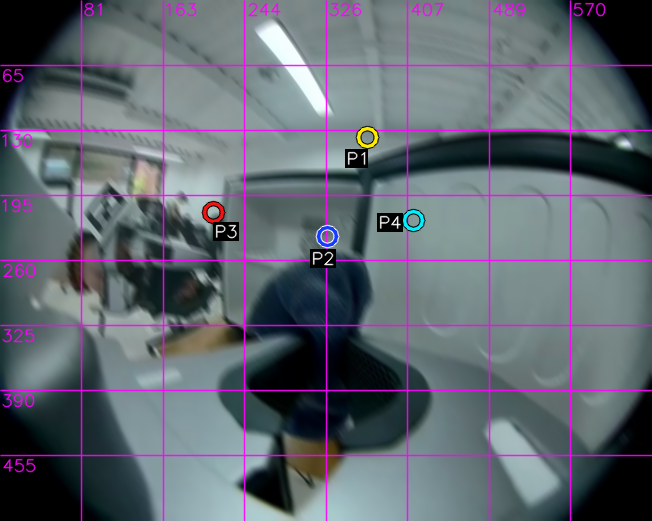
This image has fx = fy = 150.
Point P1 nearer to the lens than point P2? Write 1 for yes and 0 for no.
0

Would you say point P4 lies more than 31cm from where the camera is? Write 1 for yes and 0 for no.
0

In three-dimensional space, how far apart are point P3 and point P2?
374.9cm

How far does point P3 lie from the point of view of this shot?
296.9cm

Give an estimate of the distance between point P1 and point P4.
267.0cm

